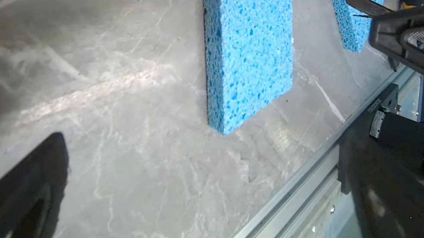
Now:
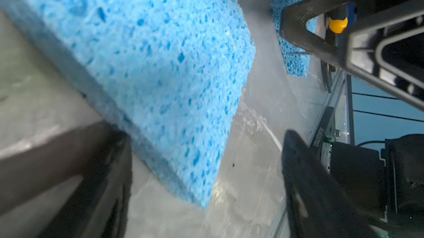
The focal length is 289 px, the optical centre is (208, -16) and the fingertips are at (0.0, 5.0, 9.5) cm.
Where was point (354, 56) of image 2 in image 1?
[381, 38]
